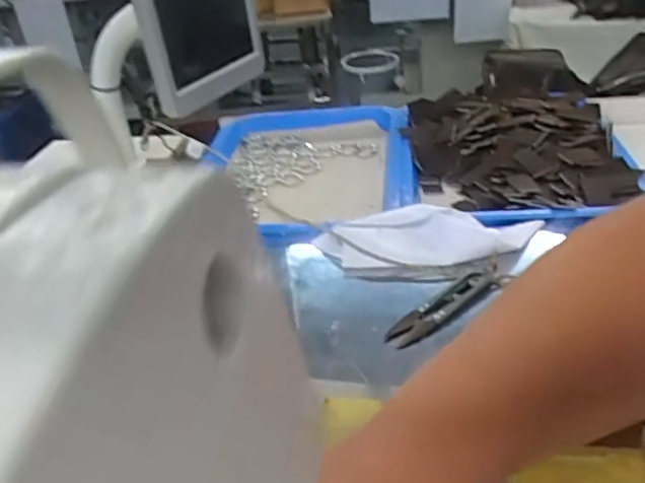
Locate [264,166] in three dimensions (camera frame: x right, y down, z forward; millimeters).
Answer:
(-68, -87, 709)

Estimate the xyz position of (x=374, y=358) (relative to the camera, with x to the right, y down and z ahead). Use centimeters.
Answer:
(3.5, 7.9, 40.8)

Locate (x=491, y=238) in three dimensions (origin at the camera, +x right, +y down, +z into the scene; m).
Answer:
(0.138, -0.002, 0.495)

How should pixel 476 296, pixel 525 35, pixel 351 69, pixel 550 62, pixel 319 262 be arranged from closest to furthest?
pixel 476 296, pixel 319 262, pixel 550 62, pixel 525 35, pixel 351 69

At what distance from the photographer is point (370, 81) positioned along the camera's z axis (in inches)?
107.42

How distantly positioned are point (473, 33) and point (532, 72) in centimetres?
153.0

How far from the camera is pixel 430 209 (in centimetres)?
52.0

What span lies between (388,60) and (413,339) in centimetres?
245.3

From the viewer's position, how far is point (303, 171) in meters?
0.695

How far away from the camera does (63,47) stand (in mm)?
2571

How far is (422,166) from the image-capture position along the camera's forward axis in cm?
64.7

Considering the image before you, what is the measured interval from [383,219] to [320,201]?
0.138 meters

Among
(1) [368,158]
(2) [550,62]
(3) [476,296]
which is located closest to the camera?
(3) [476,296]

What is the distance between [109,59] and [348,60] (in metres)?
2.143

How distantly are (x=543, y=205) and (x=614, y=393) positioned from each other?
10.24 inches

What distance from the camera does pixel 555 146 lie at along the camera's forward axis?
602 mm

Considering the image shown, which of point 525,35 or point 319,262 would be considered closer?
point 319,262

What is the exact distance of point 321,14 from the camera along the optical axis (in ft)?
7.446

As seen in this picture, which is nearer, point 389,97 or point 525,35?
point 525,35

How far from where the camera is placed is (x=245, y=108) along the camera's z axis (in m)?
2.893

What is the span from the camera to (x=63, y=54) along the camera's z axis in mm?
2599

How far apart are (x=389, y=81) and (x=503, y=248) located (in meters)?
2.398
